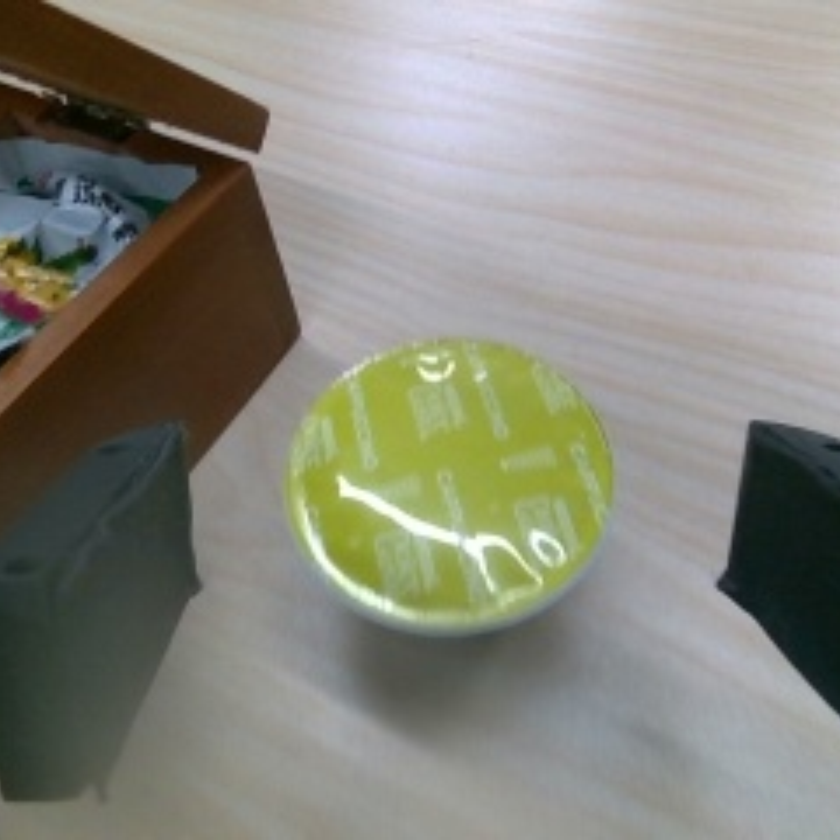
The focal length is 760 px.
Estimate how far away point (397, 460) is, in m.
0.11
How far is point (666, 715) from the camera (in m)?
0.13
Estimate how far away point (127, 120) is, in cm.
15.8
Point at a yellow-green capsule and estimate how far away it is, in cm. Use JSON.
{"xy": [449, 481], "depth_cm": 10.6}
